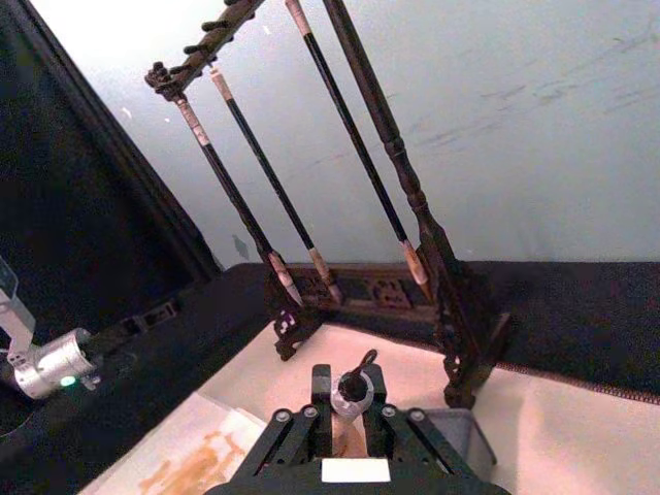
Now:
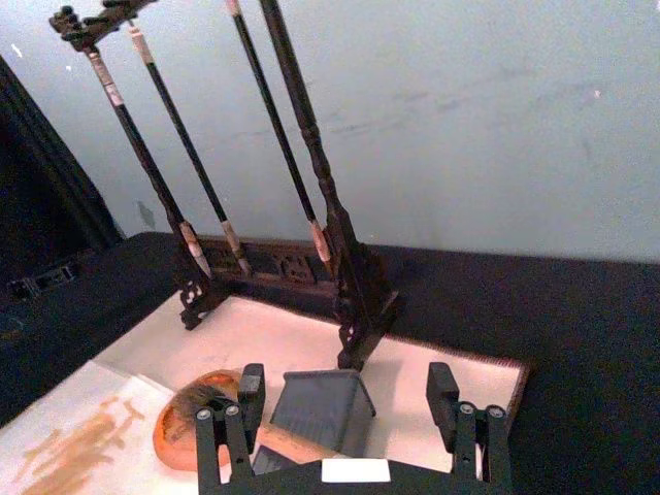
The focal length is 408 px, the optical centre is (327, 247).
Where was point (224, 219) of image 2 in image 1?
[311, 246]
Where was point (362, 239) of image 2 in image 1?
[461, 257]
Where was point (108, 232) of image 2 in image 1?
[209, 266]
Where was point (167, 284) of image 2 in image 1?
[261, 314]
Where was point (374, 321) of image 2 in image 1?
[484, 348]
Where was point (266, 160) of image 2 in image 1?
[350, 182]
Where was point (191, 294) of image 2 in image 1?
[284, 324]
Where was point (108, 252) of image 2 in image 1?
[208, 285]
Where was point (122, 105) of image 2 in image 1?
[208, 145]
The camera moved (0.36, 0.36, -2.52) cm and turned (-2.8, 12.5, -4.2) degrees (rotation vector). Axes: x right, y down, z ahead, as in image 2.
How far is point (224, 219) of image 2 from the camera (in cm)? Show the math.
Same point in image 1: (311, 246)
Lens distortion: small
With the camera's turn undone = (311, 246) rotated by (2.8, -12.5, 4.2) degrees = (220, 221)
Disparity in x = 220 - 224 = -4 px, too small to triangulate
Estimated depth ≈ 40.9 cm
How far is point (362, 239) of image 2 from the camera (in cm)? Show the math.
Same point in image 1: (461, 257)
Lens distortion: small
With the camera's turn undone = (461, 257) rotated by (2.8, -12.5, 4.2) degrees = (367, 243)
Disparity in x = 367 - 362 = 5 px, too small to triangulate
Estimated depth ≈ 56.3 cm
